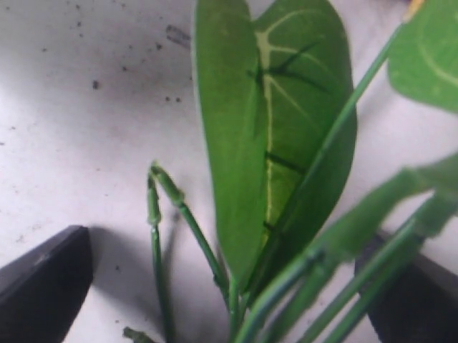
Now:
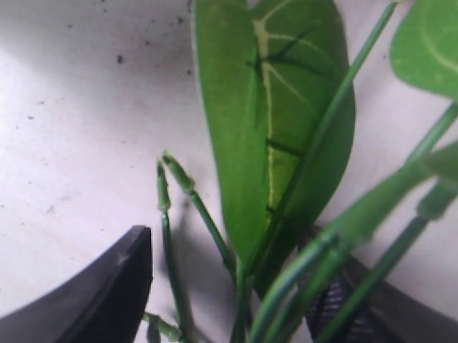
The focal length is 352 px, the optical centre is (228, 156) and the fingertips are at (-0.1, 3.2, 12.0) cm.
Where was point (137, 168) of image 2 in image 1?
[112, 195]
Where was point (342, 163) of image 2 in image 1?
[342, 180]
